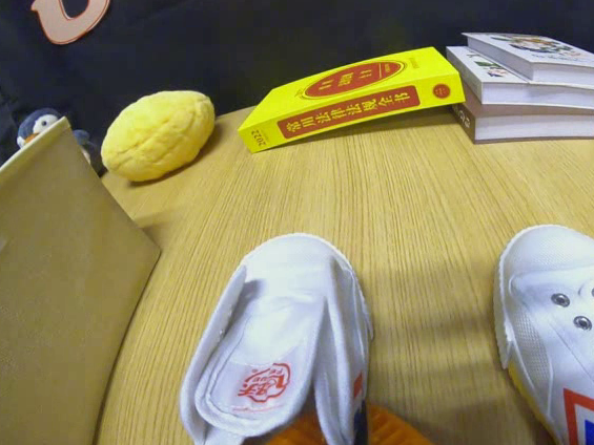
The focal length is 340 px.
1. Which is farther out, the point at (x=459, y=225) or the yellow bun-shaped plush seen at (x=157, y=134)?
the yellow bun-shaped plush seen at (x=157, y=134)
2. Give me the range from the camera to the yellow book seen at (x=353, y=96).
0.346 m
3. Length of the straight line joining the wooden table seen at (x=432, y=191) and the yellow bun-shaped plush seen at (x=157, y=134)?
0.337 m
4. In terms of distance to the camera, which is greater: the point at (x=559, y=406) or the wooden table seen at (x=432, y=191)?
the wooden table seen at (x=432, y=191)
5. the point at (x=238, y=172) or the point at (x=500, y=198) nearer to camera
the point at (x=500, y=198)
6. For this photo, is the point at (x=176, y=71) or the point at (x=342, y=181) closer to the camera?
the point at (x=342, y=181)
